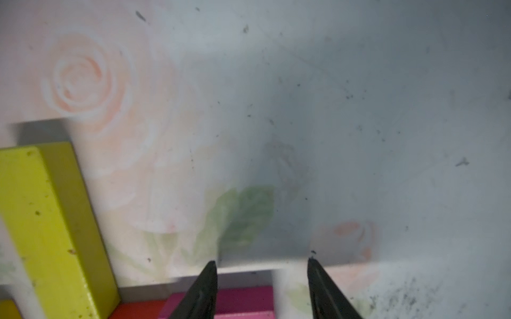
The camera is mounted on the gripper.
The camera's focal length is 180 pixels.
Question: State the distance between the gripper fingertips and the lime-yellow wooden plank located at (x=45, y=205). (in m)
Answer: 0.102

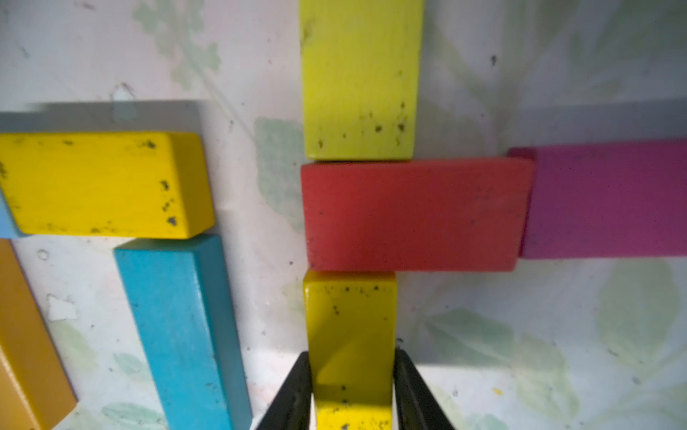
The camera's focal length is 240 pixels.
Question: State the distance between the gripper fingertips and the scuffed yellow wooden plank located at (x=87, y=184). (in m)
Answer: 0.101

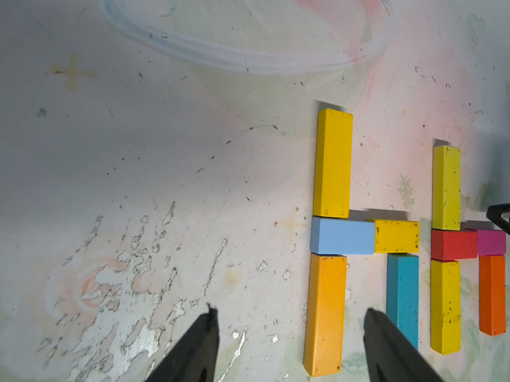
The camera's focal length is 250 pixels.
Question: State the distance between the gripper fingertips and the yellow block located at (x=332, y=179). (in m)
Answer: 0.137

